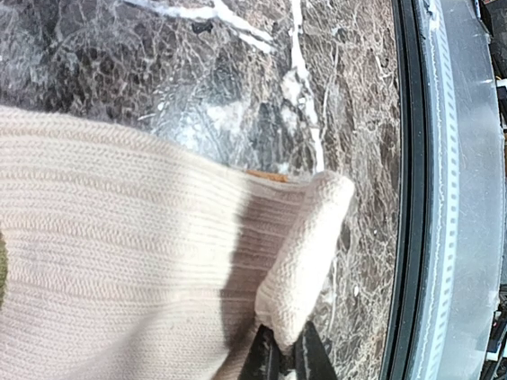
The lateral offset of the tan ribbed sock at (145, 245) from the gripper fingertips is 33 millimetres left.
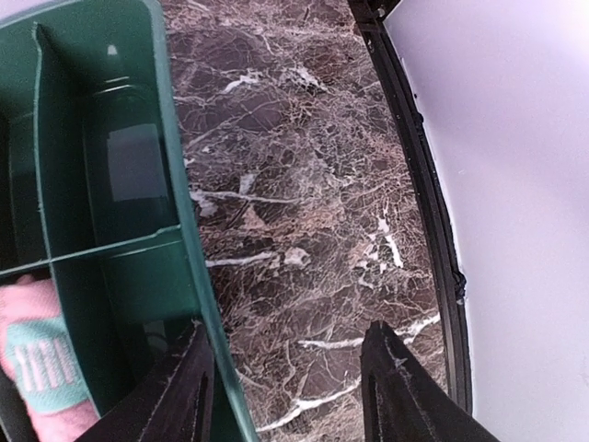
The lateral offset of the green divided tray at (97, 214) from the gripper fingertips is 117 millimetres left.
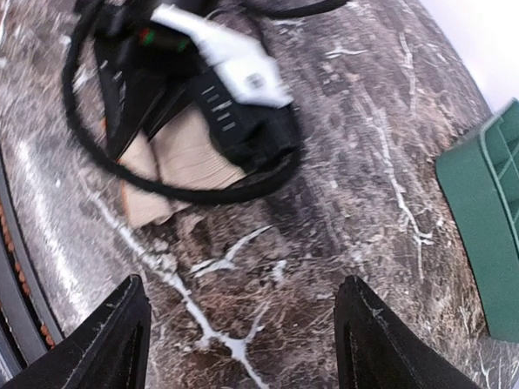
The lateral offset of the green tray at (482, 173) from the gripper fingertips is 254 millimetres right.
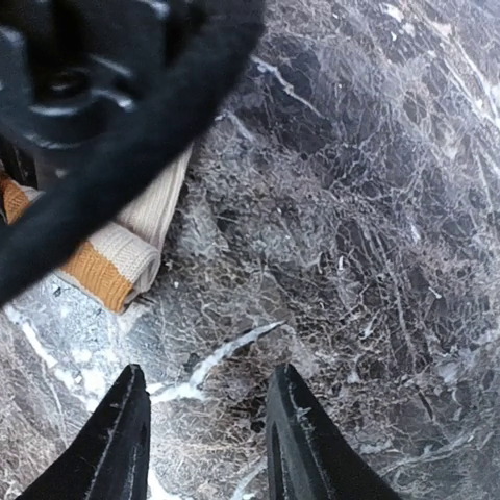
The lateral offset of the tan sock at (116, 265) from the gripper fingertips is 32 millimetres left.
